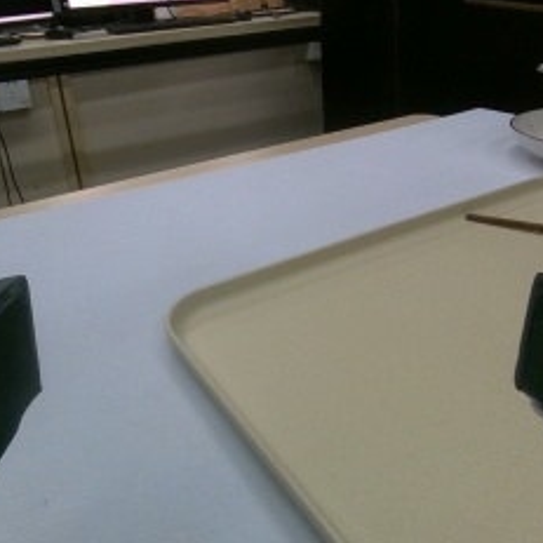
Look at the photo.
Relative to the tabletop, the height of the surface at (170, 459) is 0 mm.
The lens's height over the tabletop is 179 mm.
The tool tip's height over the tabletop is 117 mm.
